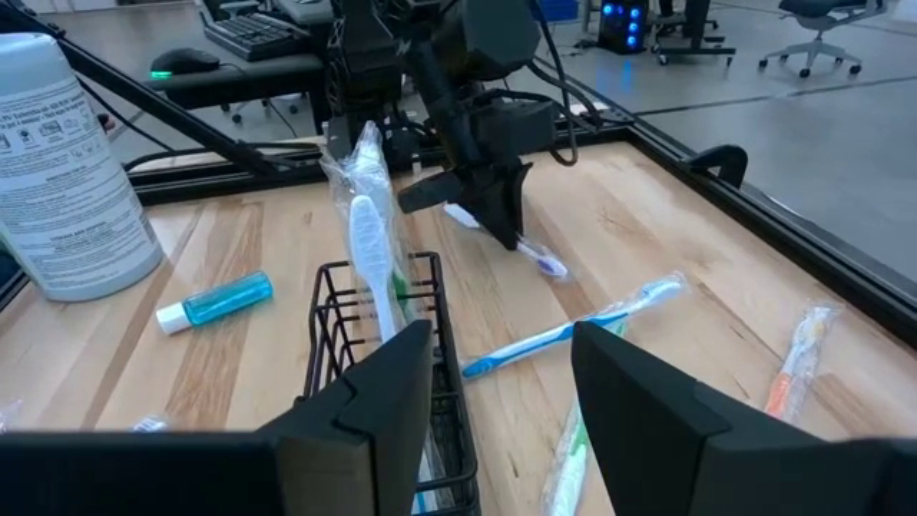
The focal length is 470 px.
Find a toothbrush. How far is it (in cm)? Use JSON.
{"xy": [370, 251], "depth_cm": 16.4}
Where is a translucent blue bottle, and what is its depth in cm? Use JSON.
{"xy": [208, 306], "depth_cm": 39.0}
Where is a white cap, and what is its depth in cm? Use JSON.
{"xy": [169, 316], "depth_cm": 38.2}
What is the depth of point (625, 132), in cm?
67.2
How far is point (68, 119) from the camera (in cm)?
37.4
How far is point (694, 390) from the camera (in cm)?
7.0
